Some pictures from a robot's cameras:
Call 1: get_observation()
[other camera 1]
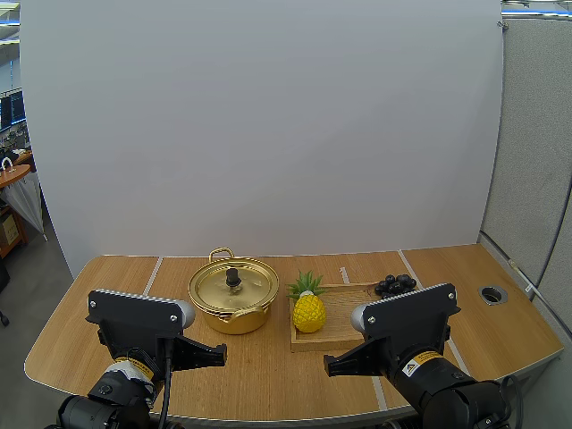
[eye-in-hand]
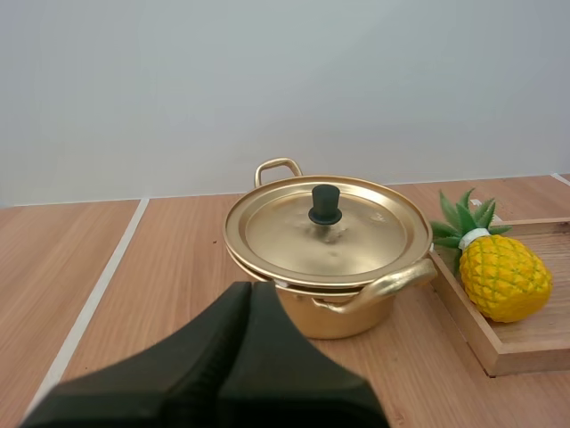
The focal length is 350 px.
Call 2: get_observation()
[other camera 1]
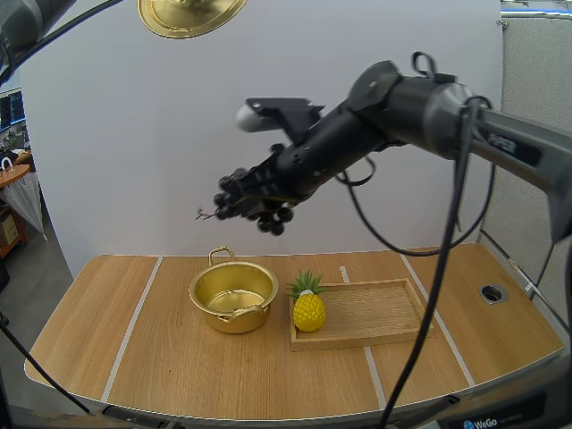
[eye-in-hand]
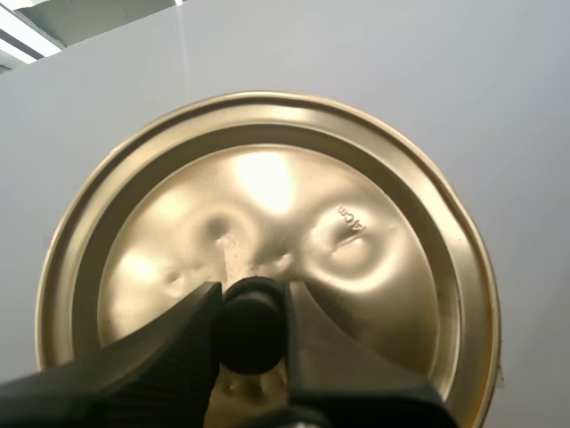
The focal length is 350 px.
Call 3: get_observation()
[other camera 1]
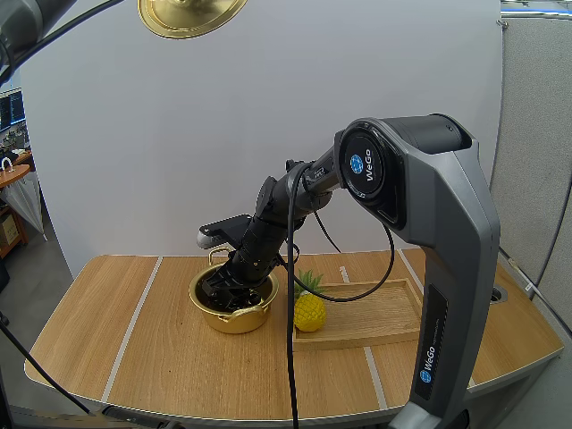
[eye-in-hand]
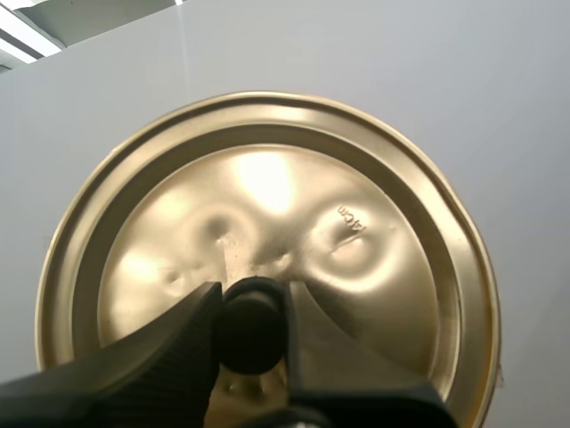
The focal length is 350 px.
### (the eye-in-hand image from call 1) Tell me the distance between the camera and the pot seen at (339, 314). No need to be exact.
roughly 23 centimetres

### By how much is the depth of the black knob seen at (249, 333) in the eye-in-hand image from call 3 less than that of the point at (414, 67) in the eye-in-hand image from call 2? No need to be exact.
17 centimetres

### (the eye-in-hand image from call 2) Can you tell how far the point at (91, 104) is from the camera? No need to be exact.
roughly 32 centimetres

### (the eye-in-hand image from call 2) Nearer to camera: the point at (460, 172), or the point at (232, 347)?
the point at (232, 347)

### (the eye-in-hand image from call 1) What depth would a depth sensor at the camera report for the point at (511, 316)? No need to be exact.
roughly 26 centimetres

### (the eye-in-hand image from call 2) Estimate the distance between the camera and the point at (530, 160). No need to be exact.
roughly 27 centimetres

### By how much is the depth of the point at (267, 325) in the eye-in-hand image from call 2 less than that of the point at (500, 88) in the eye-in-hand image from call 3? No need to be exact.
17 centimetres

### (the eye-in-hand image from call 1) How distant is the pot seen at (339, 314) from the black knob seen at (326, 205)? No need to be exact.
roughly 9 centimetres

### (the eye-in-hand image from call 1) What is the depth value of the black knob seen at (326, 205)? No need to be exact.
roughly 27 centimetres

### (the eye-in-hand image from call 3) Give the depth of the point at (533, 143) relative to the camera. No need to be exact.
roughly 27 centimetres

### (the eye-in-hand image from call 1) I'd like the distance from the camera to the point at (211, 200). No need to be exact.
roughly 48 centimetres

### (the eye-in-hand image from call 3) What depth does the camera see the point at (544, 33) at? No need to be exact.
roughly 28 centimetres

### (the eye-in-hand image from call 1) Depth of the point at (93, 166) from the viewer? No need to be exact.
roughly 45 centimetres

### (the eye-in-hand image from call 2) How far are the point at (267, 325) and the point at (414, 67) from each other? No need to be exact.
roughly 26 centimetres

